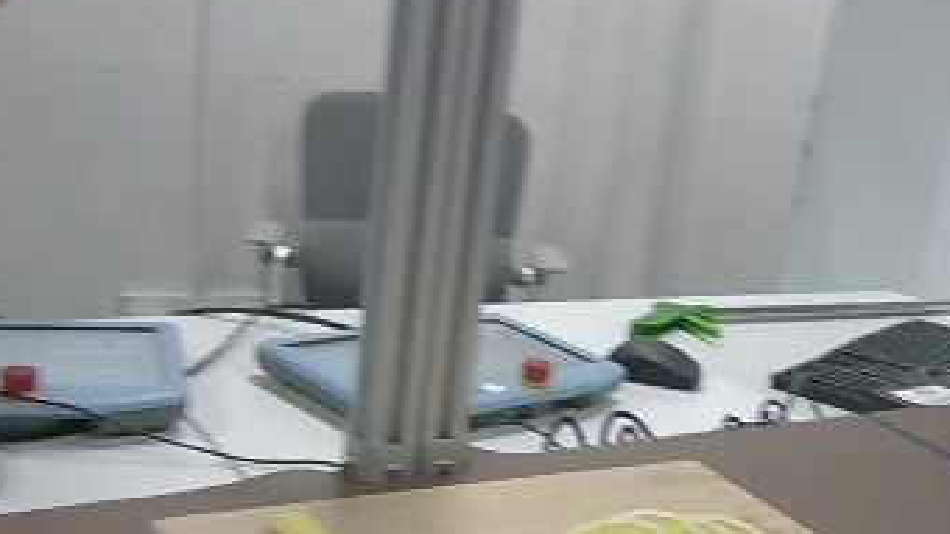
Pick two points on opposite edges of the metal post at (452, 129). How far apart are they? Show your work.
Physical span ≈ 6.3 cm
Edges: (385, 121), (501, 135)
Span in pixels = √((501 − 385)² + (135 − 121)²) = 117 px
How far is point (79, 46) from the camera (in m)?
2.32
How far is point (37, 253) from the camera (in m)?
2.41
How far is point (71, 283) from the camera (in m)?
2.46
